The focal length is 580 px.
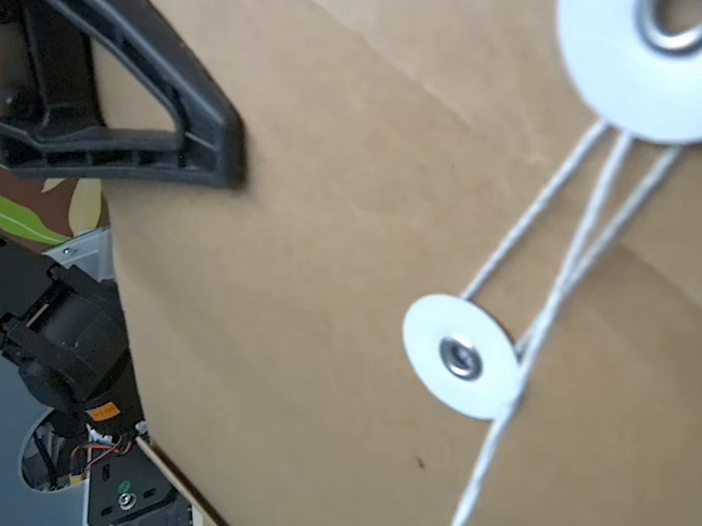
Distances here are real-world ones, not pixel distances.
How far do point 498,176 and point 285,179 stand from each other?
47mm

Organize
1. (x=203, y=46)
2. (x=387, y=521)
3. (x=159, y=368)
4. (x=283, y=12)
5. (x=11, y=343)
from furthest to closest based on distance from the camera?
(x=11, y=343), (x=159, y=368), (x=387, y=521), (x=203, y=46), (x=283, y=12)

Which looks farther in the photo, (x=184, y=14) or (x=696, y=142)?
(x=184, y=14)

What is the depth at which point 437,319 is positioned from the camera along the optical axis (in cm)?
9.7

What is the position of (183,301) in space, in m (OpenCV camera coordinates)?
(-0.046, 0.011, 0.169)

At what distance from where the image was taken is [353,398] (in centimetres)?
12.8

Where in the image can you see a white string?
(471, 498)

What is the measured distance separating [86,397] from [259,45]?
439 millimetres

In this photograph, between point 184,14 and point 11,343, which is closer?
point 184,14

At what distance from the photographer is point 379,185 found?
0.310 ft

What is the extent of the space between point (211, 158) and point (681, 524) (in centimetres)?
10.3

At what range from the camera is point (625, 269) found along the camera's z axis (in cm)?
7.1

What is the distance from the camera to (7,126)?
15.2 centimetres

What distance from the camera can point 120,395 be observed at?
1.664 feet

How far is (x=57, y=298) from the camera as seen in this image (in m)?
0.46

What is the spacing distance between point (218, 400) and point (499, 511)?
0.338ft

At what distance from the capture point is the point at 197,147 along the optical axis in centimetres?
12.3

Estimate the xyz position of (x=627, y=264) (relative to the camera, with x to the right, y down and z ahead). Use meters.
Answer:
(0.036, 0.000, 0.071)
